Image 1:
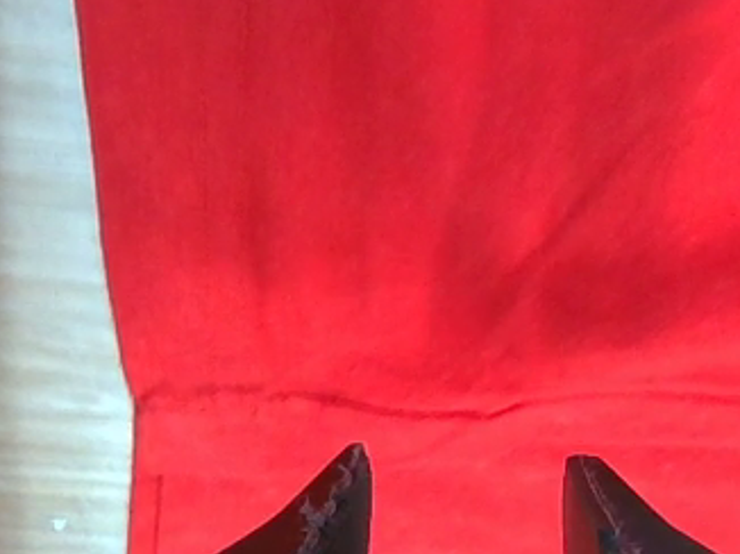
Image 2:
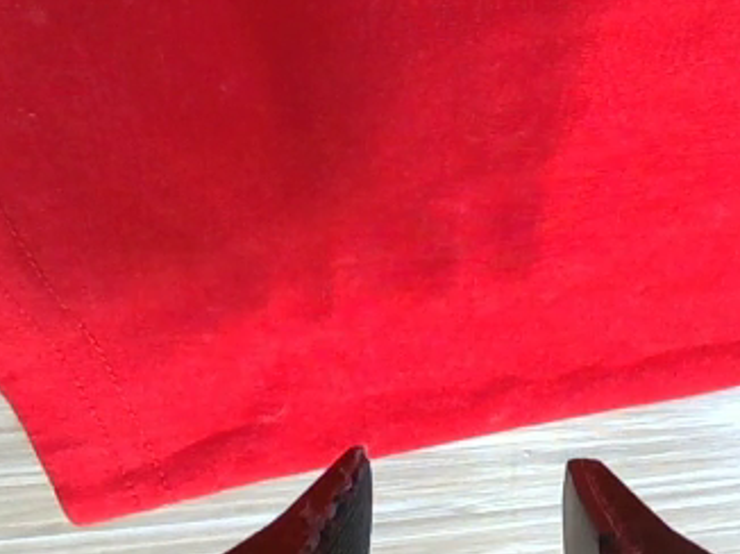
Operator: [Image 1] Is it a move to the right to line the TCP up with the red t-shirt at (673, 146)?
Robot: Yes.
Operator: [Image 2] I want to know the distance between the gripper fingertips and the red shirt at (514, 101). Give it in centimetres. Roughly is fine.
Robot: Approx. 6 cm.
